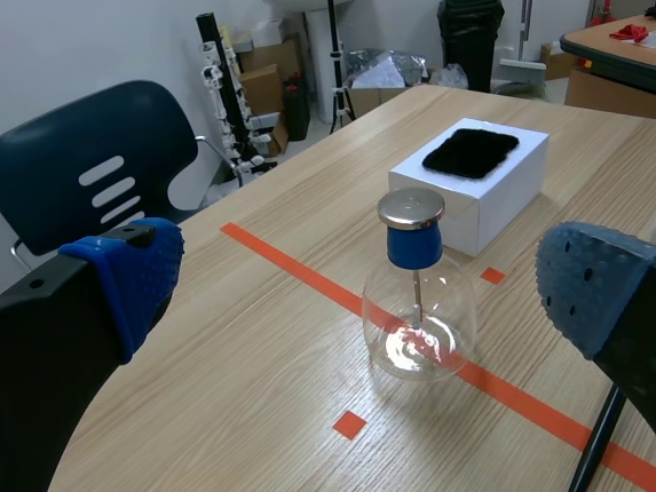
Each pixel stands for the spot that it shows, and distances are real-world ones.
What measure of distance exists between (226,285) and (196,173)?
1.698 m

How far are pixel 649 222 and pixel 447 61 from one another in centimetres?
225.8

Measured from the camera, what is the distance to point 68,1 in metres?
1.207

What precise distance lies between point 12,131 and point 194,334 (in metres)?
0.691

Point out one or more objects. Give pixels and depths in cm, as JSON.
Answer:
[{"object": "flask", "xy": [418, 317], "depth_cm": 34.0}]

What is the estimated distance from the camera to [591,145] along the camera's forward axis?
64.5 cm

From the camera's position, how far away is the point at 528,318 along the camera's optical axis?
423 mm

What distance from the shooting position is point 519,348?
399mm

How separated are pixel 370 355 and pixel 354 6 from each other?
2490mm

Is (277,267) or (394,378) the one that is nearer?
(394,378)

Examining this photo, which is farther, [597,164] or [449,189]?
[597,164]

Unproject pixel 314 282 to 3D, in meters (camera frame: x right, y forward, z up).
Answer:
(-0.016, 0.505, -0.040)

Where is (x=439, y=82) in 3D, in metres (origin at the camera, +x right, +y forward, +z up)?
(0.585, 2.377, 0.862)

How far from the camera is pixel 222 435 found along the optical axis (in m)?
0.372

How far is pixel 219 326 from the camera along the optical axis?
471mm

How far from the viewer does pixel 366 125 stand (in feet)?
2.636

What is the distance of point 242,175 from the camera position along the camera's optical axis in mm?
2087

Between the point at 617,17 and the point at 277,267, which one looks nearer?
the point at 277,267
